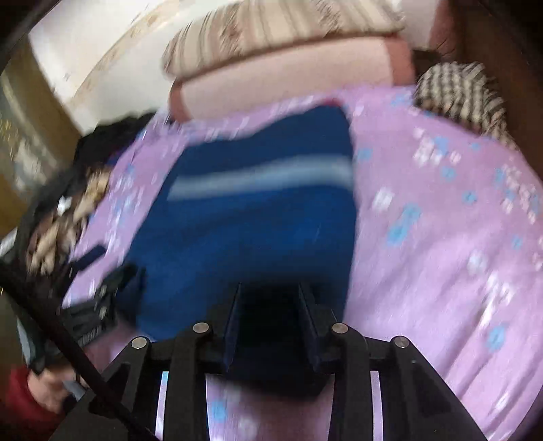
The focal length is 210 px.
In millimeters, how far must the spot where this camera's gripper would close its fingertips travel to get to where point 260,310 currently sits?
23

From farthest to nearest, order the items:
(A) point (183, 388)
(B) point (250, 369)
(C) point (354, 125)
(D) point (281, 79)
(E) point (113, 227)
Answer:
1. (D) point (281, 79)
2. (E) point (113, 227)
3. (C) point (354, 125)
4. (B) point (250, 369)
5. (A) point (183, 388)

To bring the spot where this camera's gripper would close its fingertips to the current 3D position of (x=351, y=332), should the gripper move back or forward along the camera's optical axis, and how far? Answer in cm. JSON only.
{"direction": "back", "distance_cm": 5.8}

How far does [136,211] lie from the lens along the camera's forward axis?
36.2 cm

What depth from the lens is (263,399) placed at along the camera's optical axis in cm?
12.0

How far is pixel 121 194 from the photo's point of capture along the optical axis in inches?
18.14

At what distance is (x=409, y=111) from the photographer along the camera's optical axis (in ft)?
0.84

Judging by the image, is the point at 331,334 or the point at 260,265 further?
the point at 260,265

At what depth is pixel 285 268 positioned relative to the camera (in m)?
0.15

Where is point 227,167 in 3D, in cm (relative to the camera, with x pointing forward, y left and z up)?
(24.7, 5.1, 8.5)

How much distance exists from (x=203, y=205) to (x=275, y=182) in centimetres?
8.5

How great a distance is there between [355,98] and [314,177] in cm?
29.7

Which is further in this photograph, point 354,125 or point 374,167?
point 354,125

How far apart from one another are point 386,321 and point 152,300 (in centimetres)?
21.5

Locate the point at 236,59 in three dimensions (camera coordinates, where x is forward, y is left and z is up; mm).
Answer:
(402, 87, 466)

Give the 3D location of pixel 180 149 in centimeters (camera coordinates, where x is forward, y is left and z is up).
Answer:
(47.4, 22.8, 22.2)

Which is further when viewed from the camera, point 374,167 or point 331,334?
point 374,167

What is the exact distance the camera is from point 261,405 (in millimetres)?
118

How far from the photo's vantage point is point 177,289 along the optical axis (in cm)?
17.9

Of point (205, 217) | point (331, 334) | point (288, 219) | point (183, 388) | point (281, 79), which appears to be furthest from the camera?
point (281, 79)

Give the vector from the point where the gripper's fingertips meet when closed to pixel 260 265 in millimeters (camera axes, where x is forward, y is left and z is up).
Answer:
(30, 8, 13)

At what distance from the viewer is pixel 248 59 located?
39.7 cm

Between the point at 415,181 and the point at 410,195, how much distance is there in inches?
0.98

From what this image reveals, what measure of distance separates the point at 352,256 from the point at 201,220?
0.15 m

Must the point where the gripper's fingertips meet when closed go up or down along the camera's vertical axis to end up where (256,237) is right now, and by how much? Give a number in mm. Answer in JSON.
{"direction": "up", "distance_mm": 34}

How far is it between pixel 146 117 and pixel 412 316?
1078mm

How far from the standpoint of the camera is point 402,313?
0.413 ft
